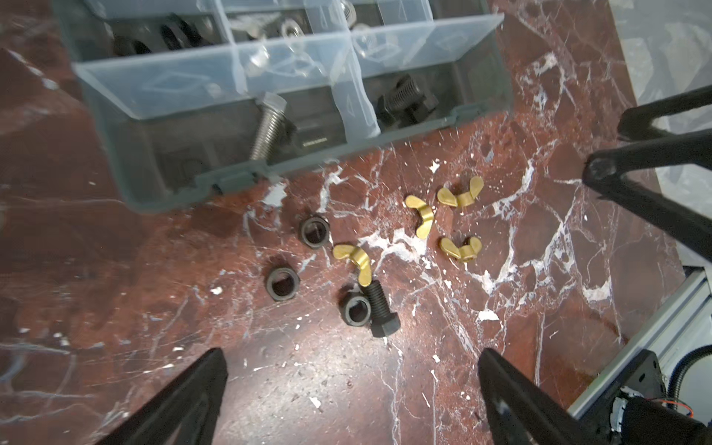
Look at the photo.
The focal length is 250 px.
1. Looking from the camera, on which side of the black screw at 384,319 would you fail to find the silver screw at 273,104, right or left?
right
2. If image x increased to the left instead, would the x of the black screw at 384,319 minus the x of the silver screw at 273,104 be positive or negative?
negative
